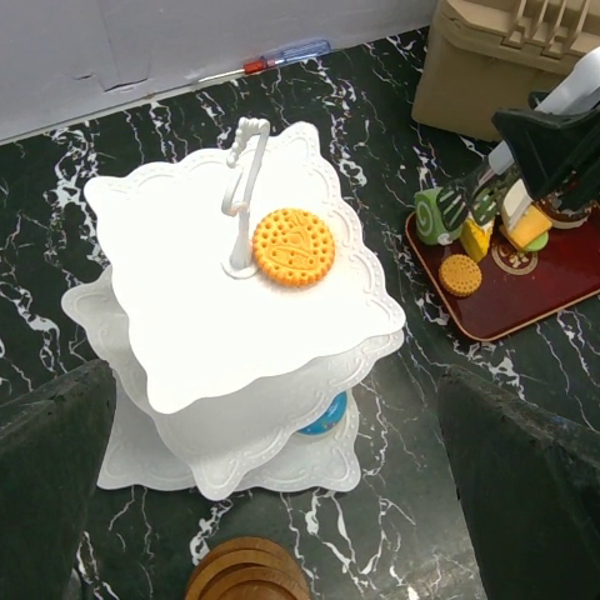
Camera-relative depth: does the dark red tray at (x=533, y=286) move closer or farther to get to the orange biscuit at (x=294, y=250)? closer
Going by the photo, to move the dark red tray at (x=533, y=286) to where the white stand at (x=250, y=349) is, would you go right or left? left
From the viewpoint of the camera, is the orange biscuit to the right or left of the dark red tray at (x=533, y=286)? left
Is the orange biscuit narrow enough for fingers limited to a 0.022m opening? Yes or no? no
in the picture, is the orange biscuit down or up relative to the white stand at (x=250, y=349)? up
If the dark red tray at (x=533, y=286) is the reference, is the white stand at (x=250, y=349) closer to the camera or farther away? closer
